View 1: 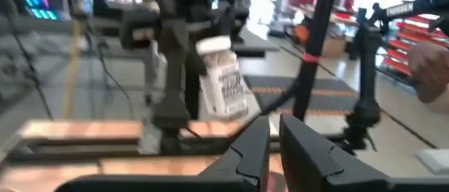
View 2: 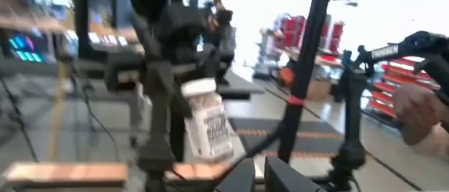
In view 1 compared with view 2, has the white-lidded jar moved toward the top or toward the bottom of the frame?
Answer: toward the top
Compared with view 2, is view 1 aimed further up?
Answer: no
